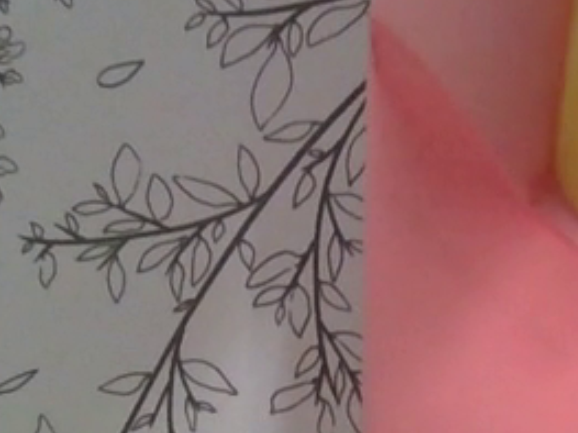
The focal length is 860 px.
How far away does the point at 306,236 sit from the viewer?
0.098 meters

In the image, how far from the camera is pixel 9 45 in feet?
0.359

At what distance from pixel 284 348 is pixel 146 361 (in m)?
0.016

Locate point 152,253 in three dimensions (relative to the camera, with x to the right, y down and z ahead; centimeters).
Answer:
(-1.5, 0.5, 10.2)

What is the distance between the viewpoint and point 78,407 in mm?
102

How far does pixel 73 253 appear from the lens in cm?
10.4

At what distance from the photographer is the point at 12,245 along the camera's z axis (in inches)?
4.18

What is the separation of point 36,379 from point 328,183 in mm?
41

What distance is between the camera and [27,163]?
0.107 m

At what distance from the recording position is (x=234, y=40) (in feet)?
0.338

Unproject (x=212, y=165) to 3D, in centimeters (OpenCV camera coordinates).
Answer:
(-0.8, -0.5, 10.2)

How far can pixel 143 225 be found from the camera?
10.3 cm

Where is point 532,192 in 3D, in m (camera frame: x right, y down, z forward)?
(0.018, -0.002, 0.063)

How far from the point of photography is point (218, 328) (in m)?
0.099

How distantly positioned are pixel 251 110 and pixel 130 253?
21 millimetres
